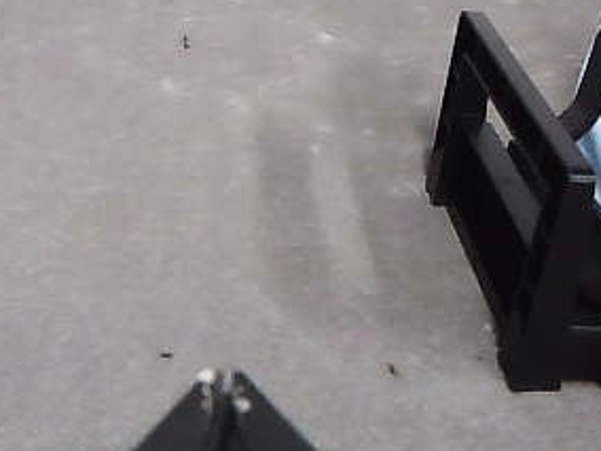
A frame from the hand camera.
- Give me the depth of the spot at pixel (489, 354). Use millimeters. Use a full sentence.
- In camera coordinates, the spot at pixel (489, 354) has a depth of 320 mm.
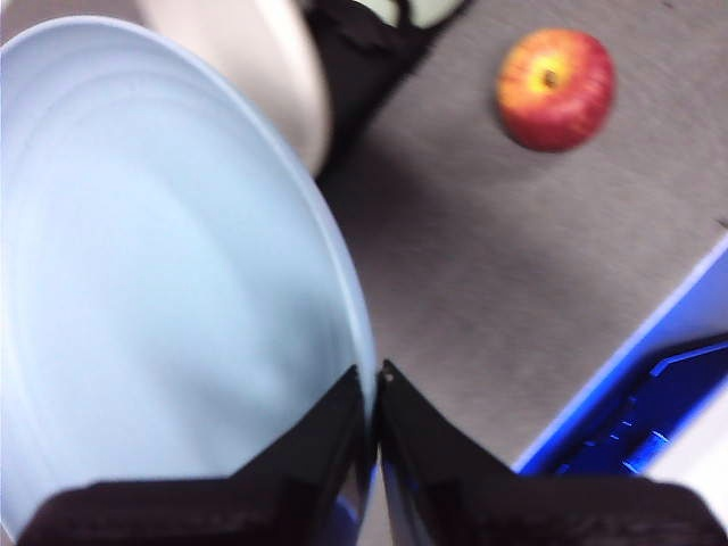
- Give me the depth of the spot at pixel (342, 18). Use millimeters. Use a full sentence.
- In camera coordinates, the spot at pixel (342, 18) has a depth of 415 mm.
